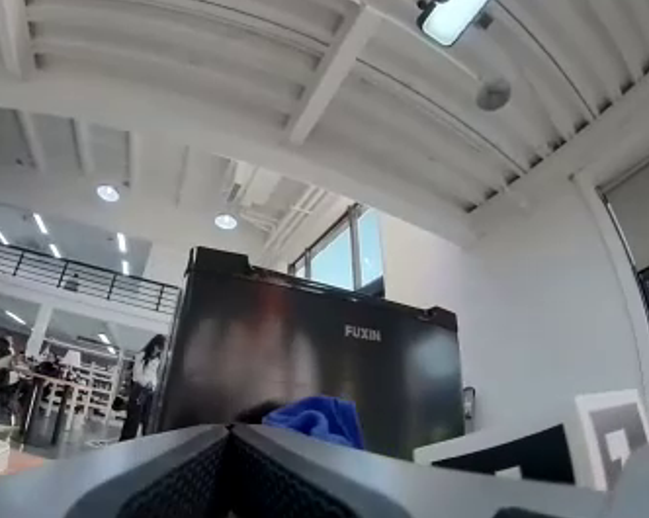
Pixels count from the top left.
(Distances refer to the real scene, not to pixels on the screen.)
A straight line from the spot at <69, 313> to the spot at <313, 69> would be 543 cm long.
The camera sees the spot at <350, 118> at a depth of 205 cm.
The real-world distance between the spot at <350, 118> and the spot at <370, 282> is approximately 297 cm.
Seen from the camera, the spot at <71, 40> lies at a depth of 116 cm.
The spot at <69, 313> sits 392 cm from the camera.
Between the spot at <71, 40> and the spot at <69, 335>, the distance is 494 cm.
Of the spot at <313, 69> and the spot at <69, 335>, the more remote from the camera is the spot at <69, 335>.
